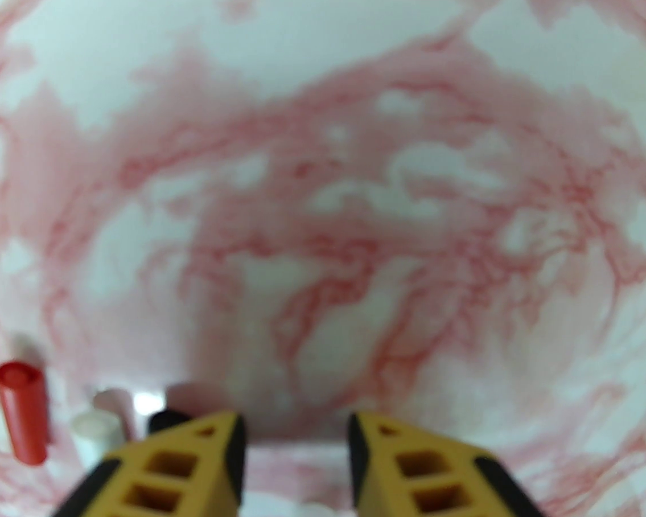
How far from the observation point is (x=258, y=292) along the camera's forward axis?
89mm

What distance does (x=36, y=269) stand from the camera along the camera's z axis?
8.5 centimetres

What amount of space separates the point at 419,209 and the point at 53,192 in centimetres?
9.5

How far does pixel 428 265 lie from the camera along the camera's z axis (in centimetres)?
8.9

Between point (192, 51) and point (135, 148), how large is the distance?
2.7cm

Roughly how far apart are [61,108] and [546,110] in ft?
0.429

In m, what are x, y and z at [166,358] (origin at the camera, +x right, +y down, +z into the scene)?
(-0.040, 0.027, 0.091)

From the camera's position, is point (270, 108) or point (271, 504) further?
point (271, 504)

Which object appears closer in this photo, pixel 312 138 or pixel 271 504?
pixel 312 138

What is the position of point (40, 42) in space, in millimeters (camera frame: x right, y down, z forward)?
(-82, -63, 72)

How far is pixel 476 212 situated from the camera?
0.286 ft

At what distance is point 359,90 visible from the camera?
0.081 m

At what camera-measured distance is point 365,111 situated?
82mm

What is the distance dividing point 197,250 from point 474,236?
0.219 ft

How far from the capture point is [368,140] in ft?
0.272

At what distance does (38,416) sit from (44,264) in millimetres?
51

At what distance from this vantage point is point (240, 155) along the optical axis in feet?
0.270

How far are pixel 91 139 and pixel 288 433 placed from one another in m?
0.094

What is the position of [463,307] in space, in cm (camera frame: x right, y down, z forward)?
(3.6, 1.3, 9.2)

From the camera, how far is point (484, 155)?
0.278ft

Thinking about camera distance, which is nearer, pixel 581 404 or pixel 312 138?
pixel 312 138
